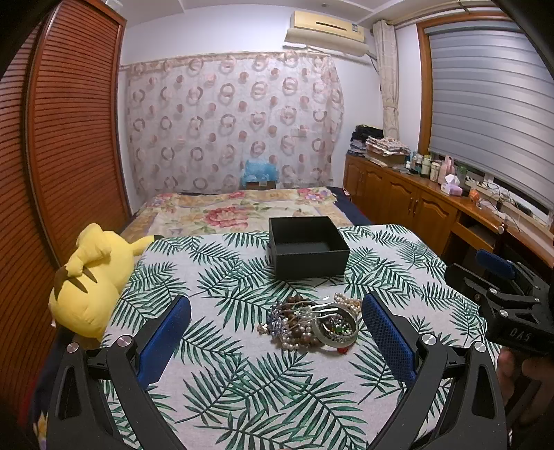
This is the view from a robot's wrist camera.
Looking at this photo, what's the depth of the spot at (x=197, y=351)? I'd say 23.7cm.
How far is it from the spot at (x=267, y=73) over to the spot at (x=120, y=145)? Straight line: 171.2cm.
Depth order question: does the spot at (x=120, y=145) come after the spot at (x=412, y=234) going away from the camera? yes
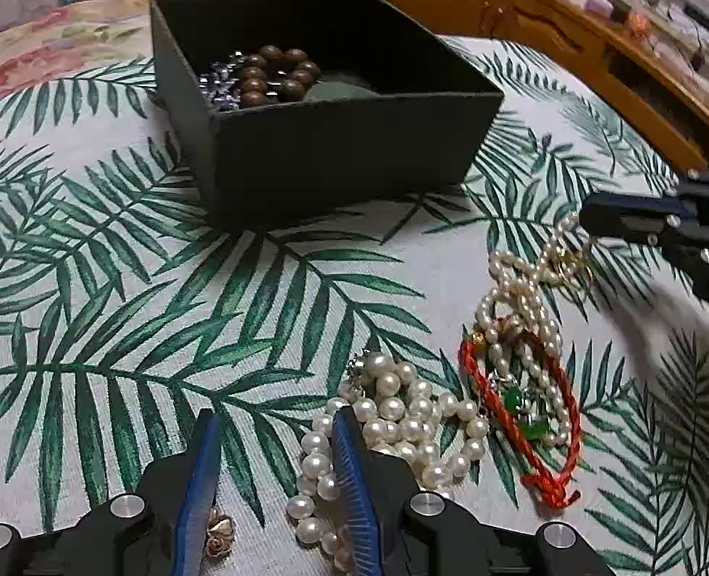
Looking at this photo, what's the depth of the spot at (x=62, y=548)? I'd say 5.8cm.
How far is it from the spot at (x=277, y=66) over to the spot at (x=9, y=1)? Straight line: 190.7cm.
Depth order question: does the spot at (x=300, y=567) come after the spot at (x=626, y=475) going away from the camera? no
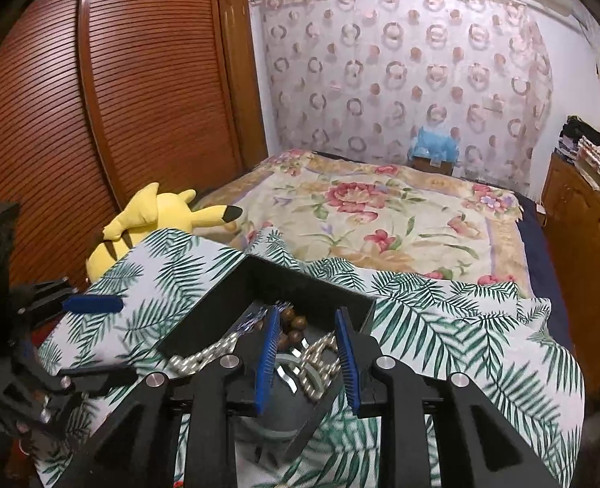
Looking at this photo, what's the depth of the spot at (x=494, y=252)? I'd say 64.6cm.
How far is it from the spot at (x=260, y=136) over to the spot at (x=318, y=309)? Straight line: 227.2cm.
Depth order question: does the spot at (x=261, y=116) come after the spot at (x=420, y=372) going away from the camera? yes
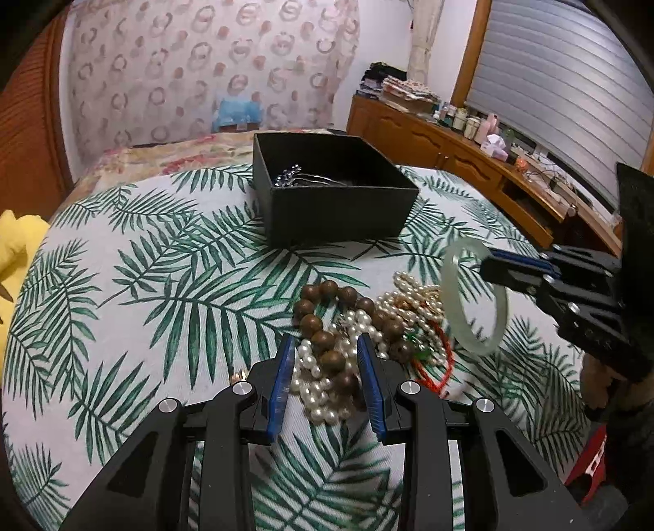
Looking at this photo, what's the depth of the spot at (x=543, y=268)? I'd say 11.6cm.
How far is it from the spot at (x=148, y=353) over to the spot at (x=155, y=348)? Straight line: 0.6cm.
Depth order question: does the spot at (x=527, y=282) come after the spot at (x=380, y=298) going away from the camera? no
